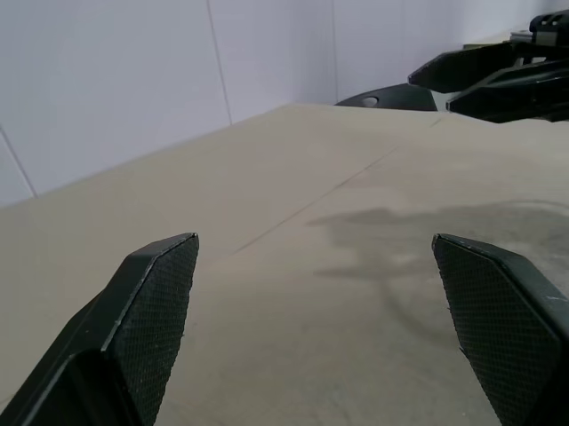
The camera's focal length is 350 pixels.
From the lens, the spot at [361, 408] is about 177 mm away.
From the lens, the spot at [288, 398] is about 187 mm away.
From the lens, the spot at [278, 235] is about 333 mm away.
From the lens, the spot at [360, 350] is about 207 mm away.
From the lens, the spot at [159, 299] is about 76 mm away.
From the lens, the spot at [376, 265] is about 273 mm away.
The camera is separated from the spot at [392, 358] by 199 mm.
